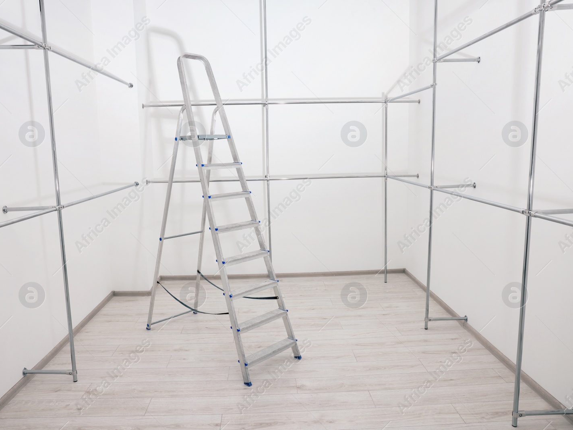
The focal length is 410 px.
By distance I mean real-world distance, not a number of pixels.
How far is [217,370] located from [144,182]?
1.84 m

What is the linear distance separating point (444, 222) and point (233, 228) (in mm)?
1676

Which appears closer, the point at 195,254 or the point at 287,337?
the point at 287,337

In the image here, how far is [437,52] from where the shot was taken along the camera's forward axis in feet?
9.80

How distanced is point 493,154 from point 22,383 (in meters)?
3.00

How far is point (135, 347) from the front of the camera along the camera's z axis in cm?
267

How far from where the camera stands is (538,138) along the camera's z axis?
2.10 metres

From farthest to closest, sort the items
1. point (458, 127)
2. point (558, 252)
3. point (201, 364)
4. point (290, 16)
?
point (290, 16)
point (458, 127)
point (201, 364)
point (558, 252)

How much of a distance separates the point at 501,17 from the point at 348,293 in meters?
2.33

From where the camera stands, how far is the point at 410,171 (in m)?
3.95

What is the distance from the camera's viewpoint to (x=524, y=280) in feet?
5.99

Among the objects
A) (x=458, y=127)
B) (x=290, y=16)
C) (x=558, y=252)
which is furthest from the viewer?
(x=290, y=16)

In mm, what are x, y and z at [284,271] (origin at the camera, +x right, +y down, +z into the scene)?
(-22, 571, 4095)

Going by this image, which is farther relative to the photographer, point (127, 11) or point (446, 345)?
point (127, 11)

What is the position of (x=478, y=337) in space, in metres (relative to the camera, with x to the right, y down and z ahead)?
(1.26, 0.80, 2.70)

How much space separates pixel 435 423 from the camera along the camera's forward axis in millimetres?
1913

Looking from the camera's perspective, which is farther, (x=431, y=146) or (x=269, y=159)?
(x=269, y=159)

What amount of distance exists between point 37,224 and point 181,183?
5.27 ft

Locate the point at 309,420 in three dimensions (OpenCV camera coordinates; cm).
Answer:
(11, 97, 194)

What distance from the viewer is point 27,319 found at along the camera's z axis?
224 centimetres

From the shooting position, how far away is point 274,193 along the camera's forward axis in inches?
156

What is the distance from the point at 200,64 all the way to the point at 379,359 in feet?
9.53

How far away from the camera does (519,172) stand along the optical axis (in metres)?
2.24
